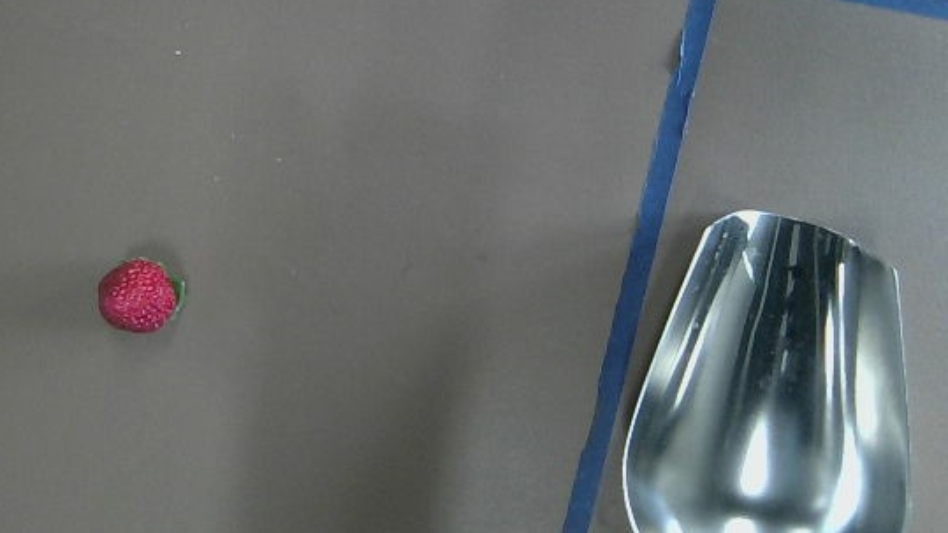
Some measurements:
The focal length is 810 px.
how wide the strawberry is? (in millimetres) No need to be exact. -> 30mm.
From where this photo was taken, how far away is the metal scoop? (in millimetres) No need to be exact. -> 307mm.
